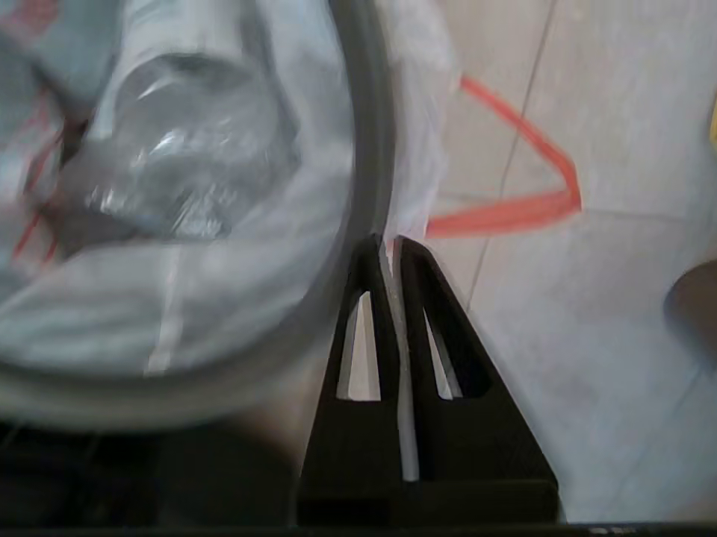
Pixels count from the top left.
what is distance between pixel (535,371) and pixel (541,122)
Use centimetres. Approximately 29.9 centimetres.
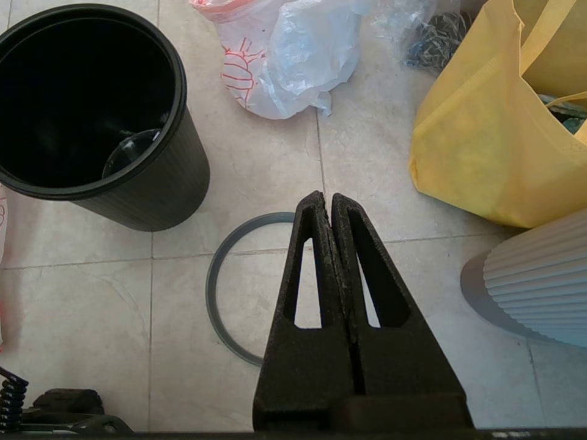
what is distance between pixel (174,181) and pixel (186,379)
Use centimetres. Approximately 31.4 centimetres.
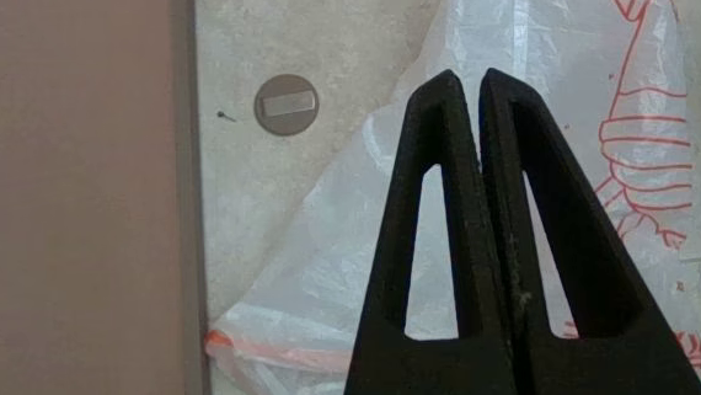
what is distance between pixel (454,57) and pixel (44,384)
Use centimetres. Approximately 34.1 centimetres.
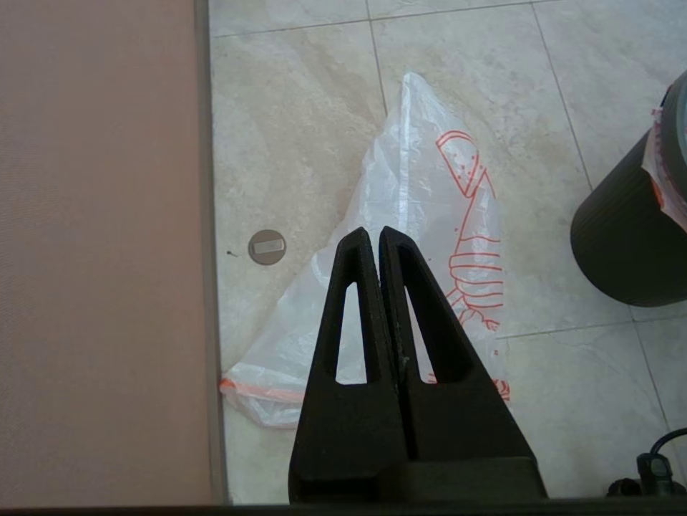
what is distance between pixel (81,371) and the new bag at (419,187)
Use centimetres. Approximately 41.7 centimetres.
